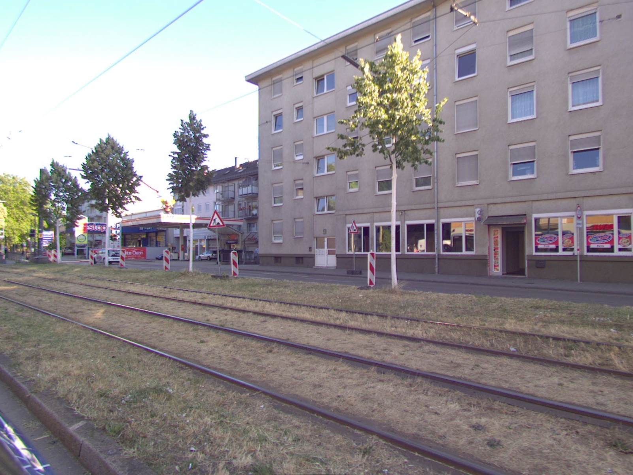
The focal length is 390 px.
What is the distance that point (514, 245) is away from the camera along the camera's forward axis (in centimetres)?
2243

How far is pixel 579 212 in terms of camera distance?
54.2ft

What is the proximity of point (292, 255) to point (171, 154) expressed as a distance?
40.8ft

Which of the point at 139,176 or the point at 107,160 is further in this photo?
the point at 139,176

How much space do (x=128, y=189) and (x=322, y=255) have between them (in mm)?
13312

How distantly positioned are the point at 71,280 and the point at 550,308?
19661mm

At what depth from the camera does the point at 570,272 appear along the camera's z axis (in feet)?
55.9

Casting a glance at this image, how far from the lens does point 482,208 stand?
63.9 feet

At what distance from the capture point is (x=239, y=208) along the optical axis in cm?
5856

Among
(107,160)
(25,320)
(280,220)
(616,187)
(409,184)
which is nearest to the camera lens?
(25,320)

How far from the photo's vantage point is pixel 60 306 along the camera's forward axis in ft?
32.8

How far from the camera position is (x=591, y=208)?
16588mm

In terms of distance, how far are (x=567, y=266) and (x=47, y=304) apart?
63.1 ft

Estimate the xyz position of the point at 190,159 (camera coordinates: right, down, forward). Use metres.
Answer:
(-5.89, -3.53, 18.49)

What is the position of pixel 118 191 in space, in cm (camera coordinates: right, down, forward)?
(-1258, -285, 2536)

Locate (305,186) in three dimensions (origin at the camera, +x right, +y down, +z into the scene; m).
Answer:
(-0.76, -3.48, 27.60)

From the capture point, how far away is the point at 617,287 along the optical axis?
557 inches

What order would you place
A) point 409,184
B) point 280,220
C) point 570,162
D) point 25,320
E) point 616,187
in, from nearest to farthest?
point 25,320, point 616,187, point 570,162, point 409,184, point 280,220

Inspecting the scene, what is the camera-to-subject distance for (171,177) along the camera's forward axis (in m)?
17.8

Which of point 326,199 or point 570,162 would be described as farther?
point 326,199

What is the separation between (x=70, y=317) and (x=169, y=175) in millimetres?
10924

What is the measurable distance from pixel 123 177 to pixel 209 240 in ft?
128

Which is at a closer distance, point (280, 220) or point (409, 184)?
point (409, 184)
